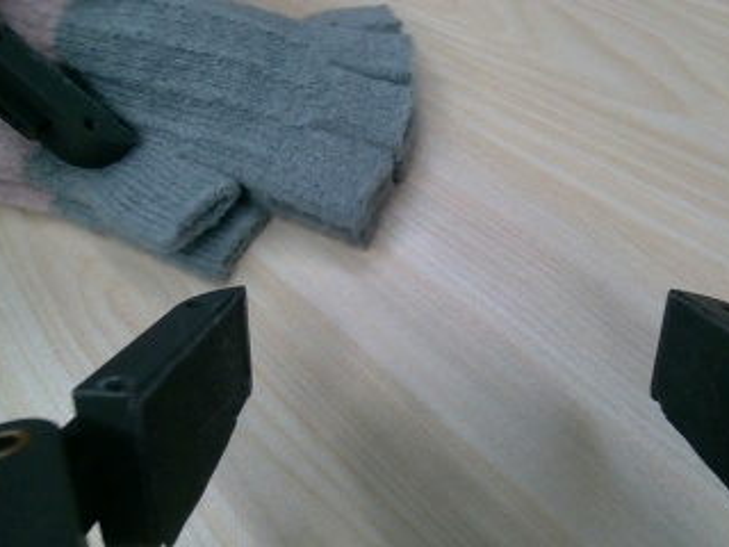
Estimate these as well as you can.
Input: Of pixel x=550, y=112 and pixel x=611, y=333, which has the smaller depth? Reply in plain English.
Output: The closer one is pixel x=611, y=333.
Input: Estimate depth: pixel x=438, y=297. Measure in mm. Reply in plain English.
Output: It's roughly 139 mm from the lens.
Input: Camera-to-pixel x=48, y=229 range (mm)? Reply in plain English.
Output: About 167 mm.
Input: Give me the range from the camera to pixel x=686, y=76. Measure in mm. Reply in plain English.
Output: 164 mm.
Input: From the camera's point of view, is pixel x=130, y=224 more than 200 mm away? True or false?
Output: False.
